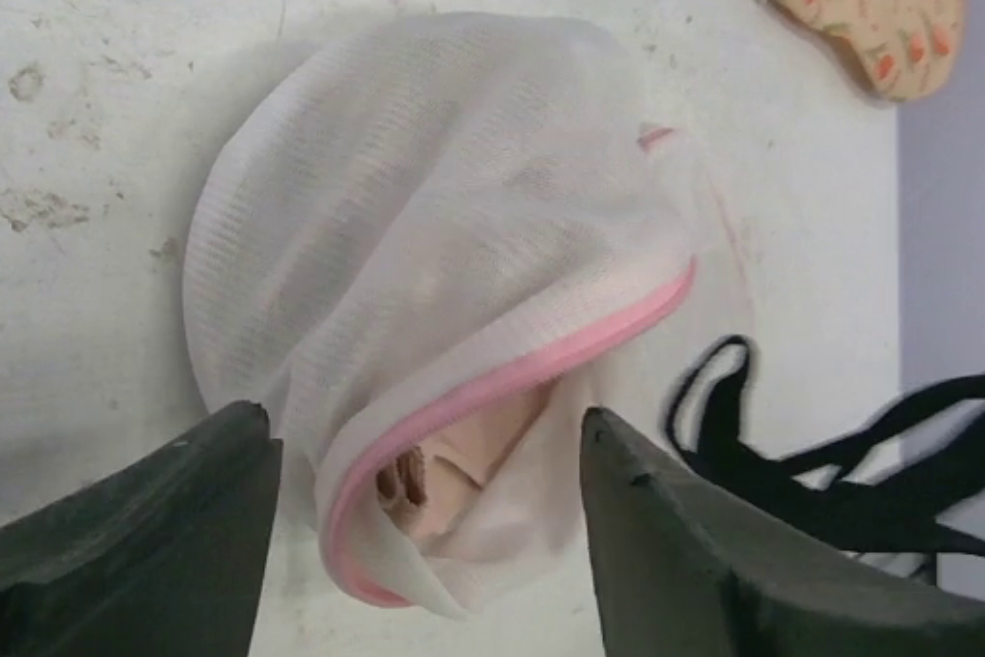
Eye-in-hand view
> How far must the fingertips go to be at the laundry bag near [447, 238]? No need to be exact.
~0.04 m
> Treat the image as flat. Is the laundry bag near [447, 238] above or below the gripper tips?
above
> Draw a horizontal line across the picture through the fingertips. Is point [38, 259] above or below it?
above
